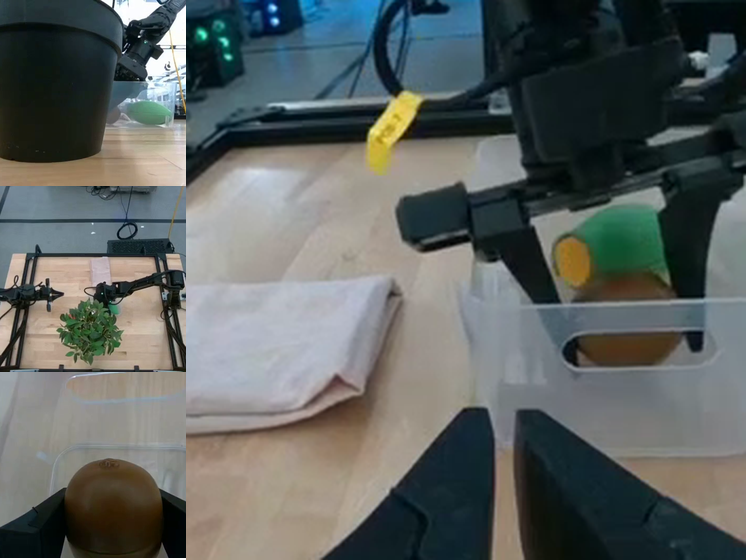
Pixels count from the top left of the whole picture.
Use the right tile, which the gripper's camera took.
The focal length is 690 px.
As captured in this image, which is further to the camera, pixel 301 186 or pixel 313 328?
pixel 301 186

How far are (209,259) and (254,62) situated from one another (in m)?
4.566

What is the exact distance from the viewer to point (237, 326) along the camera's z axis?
38.2cm

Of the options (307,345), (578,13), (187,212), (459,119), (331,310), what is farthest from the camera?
(459,119)

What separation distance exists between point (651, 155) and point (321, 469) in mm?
198

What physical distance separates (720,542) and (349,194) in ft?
1.767

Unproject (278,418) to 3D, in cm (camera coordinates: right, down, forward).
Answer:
(-8.9, 6.6, 31.7)

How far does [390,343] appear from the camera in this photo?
38.0cm

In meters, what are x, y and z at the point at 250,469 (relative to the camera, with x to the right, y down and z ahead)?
(-0.097, 0.085, 0.299)

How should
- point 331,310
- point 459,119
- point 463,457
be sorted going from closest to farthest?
point 463,457
point 331,310
point 459,119

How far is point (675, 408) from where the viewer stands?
275mm

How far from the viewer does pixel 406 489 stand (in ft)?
0.246

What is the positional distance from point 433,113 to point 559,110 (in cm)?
44.3

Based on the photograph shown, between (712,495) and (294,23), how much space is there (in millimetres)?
5445

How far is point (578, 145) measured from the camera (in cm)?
28.7

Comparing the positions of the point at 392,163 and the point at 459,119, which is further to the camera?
the point at 459,119

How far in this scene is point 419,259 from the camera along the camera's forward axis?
47.1 cm

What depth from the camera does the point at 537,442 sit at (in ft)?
0.297

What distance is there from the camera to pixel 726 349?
0.837ft

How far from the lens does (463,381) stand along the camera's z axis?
345 millimetres

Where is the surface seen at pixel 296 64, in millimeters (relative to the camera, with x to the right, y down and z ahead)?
(-1085, -1372, 4426)

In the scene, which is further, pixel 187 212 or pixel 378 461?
pixel 187 212

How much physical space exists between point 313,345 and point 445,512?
290mm
